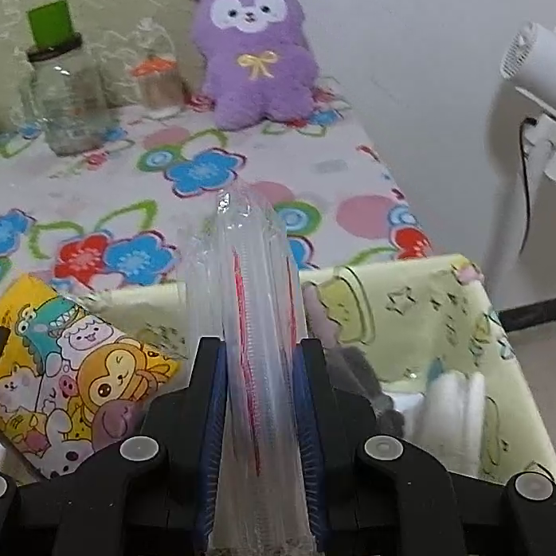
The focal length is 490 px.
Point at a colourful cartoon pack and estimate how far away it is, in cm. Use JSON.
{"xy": [68, 387], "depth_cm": 12.4}
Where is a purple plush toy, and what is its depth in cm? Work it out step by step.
Pixel: (263, 71)
Opposite edges: (204, 54), (304, 36)
Size in the image = sqrt((304 - 204)^2 + (54 - 36)^2) = 102 px
Actual size: about 12.1 cm
Distance from the camera = focal length * actual size / size in the image = 490 * 12.1 / 102 = 58.1 cm
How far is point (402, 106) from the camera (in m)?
0.730
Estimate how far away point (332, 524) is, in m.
0.066
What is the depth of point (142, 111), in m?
0.658
